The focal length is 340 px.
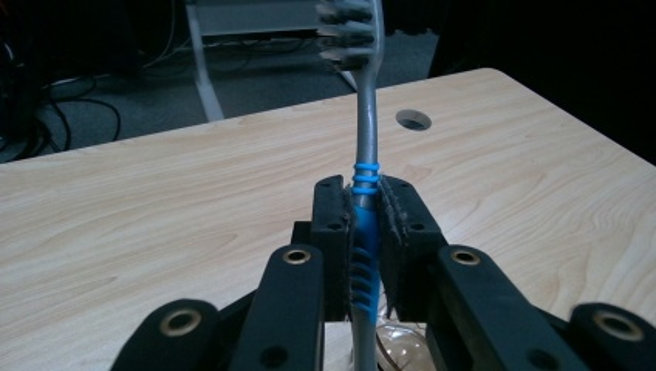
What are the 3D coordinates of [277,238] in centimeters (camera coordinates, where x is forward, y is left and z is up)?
(30.7, 4.6, -4.8)

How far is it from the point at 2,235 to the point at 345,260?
34.4cm

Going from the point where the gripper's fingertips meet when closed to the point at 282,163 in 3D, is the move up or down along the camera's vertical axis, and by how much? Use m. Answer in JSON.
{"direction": "up", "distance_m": 0.033}

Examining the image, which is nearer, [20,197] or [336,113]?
[20,197]

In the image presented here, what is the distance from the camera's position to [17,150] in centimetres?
124.1

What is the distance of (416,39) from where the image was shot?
7.983ft

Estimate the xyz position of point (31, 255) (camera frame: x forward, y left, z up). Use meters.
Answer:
(0.271, 0.242, -0.057)

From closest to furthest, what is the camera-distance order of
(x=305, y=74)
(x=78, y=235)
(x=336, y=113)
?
1. (x=78, y=235)
2. (x=336, y=113)
3. (x=305, y=74)

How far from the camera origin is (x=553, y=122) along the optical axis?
494 millimetres

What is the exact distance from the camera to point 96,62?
1.499 meters

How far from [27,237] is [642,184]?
660mm

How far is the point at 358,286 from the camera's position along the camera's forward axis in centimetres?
9.8

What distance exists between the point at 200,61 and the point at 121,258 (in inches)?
56.58

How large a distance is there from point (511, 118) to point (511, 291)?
50.2 centimetres

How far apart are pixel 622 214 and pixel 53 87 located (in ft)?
6.593

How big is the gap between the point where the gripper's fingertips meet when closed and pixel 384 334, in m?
0.175

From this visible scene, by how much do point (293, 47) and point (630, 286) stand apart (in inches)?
79.69

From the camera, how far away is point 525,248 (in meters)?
0.327

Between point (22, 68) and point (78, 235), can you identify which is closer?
point (78, 235)

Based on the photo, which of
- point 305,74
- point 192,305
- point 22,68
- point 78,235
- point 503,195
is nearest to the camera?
point 192,305

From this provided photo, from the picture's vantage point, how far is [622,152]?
0.458 m

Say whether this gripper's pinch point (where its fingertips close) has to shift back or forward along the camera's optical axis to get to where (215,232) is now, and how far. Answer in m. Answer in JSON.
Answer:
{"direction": "forward", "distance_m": 0.191}

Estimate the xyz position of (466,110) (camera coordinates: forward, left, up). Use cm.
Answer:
(49.2, -20.3, 11.1)

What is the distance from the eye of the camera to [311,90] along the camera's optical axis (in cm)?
172.7

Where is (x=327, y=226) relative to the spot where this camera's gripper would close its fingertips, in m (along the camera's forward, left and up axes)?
(-0.032, 0.010, -0.002)

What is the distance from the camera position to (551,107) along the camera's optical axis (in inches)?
20.71

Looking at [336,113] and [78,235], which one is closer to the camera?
[78,235]
